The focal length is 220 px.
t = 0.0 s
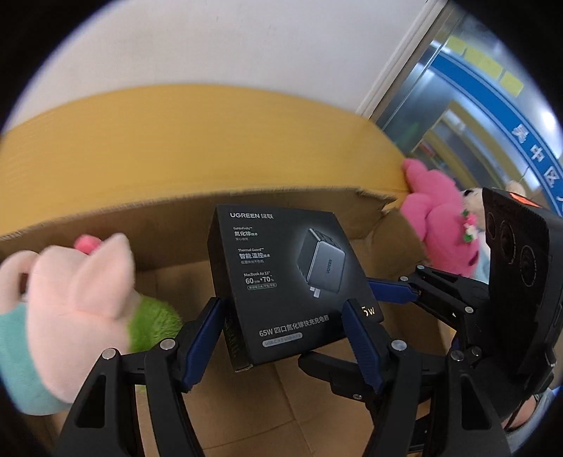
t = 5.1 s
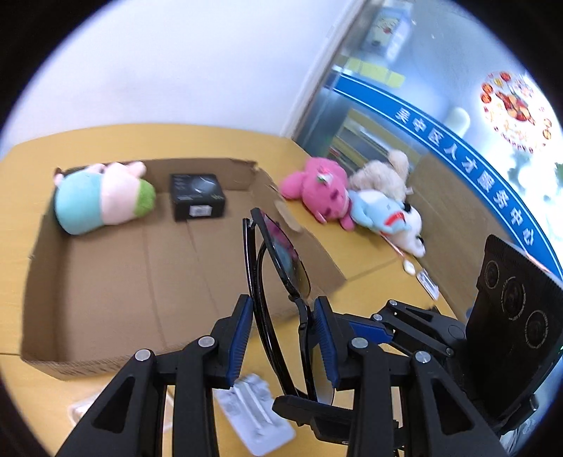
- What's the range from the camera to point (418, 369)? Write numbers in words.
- Six centimetres
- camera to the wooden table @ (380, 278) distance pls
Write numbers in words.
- Fifty centimetres
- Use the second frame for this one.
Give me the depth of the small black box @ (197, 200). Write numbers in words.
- Thirty-five centimetres
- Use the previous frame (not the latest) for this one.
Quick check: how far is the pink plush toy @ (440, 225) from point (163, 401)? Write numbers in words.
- Forty-one centimetres
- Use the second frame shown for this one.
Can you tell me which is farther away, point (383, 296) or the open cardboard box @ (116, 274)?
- Point (383, 296)
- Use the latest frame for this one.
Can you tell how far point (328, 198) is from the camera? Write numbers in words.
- Fifty-one centimetres
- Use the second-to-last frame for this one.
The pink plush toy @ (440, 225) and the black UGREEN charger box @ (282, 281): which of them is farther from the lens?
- The pink plush toy
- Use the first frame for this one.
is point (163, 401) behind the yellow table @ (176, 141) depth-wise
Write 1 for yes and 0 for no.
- 0
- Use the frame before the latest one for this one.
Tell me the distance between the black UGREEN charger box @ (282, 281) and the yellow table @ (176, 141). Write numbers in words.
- Thirty centimetres
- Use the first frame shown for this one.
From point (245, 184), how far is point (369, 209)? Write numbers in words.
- Seventeen centimetres
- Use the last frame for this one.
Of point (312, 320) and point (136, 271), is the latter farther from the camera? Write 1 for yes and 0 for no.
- 1
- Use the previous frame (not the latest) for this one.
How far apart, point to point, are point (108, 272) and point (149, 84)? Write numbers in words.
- Fifty-five centimetres
